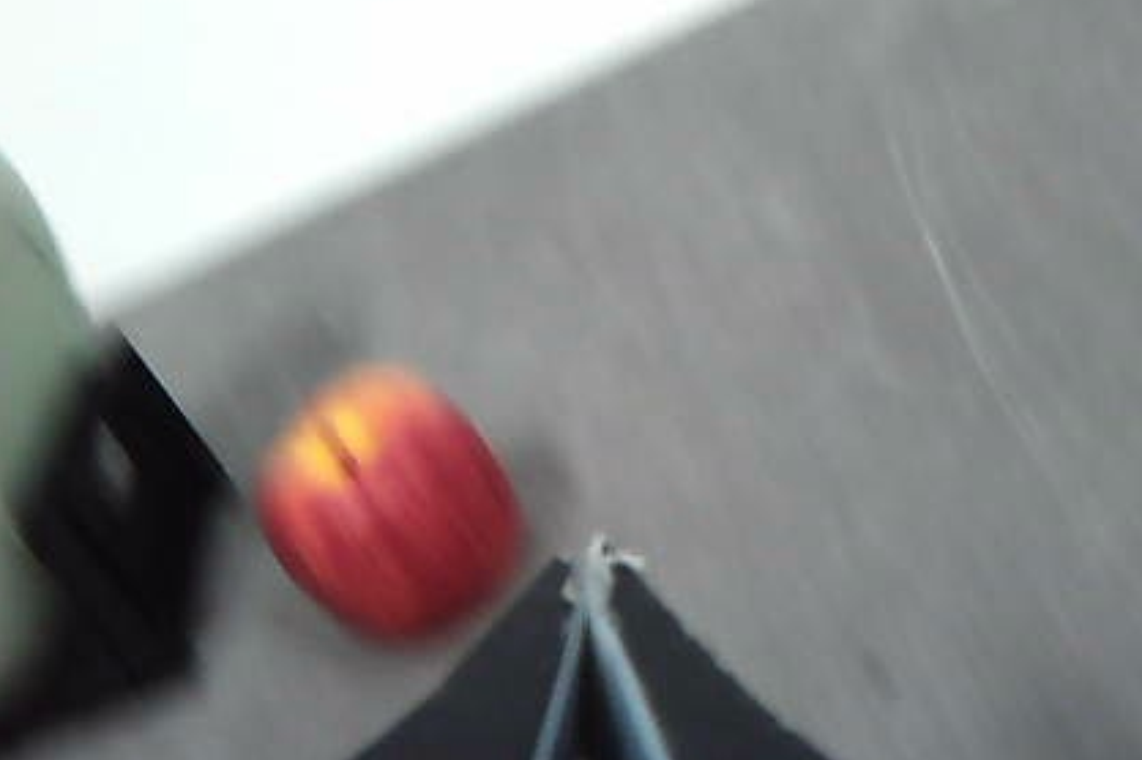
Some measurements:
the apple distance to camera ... 35.1 centimeters
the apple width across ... 8.3 centimeters
